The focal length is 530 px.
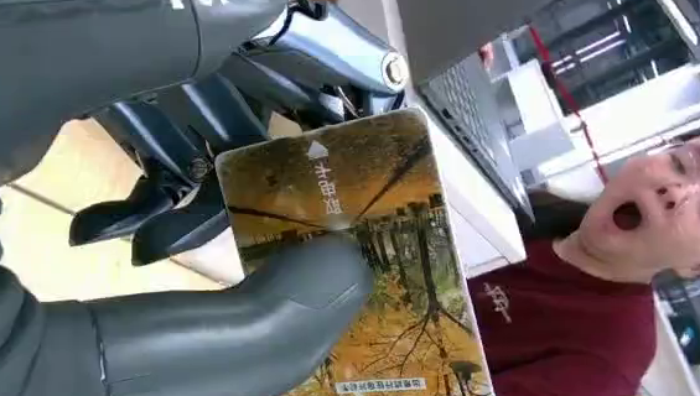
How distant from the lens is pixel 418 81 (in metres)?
0.44

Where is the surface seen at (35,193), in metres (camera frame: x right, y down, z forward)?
(-0.224, -0.003, 0.384)

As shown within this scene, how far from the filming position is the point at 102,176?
0.44 meters

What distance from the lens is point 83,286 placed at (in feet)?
1.30

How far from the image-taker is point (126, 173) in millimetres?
459

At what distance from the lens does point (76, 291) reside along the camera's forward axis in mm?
389

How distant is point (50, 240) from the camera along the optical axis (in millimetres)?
383

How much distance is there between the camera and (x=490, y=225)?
491mm

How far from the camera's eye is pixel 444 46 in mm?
436
